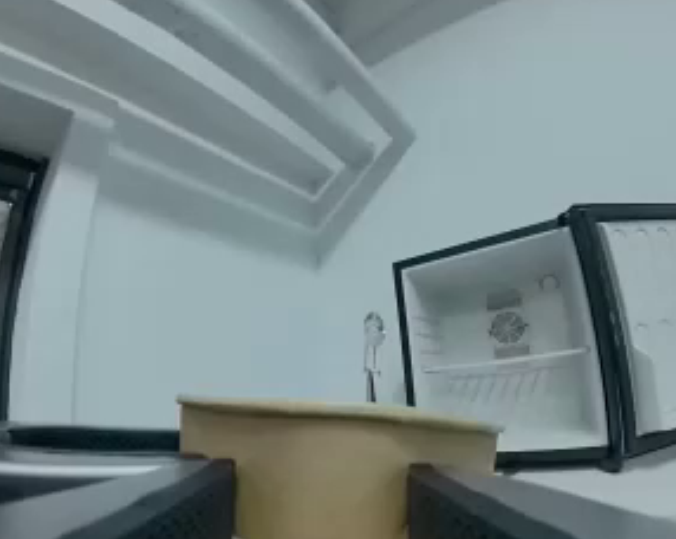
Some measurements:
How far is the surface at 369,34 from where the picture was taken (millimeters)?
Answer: 1674mm
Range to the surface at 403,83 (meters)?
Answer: 1.467m
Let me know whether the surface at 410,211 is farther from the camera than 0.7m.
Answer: yes
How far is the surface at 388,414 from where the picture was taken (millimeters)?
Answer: 107mm
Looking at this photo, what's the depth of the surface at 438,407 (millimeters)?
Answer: 821mm
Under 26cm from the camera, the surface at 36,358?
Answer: no
